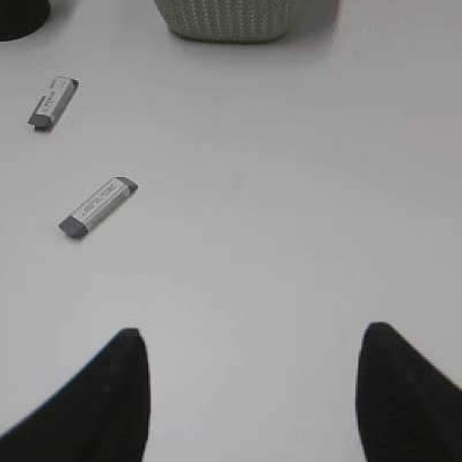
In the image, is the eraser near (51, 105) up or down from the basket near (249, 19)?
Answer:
down
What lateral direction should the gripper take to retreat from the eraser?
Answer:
right
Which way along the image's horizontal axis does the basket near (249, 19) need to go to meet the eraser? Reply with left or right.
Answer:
left
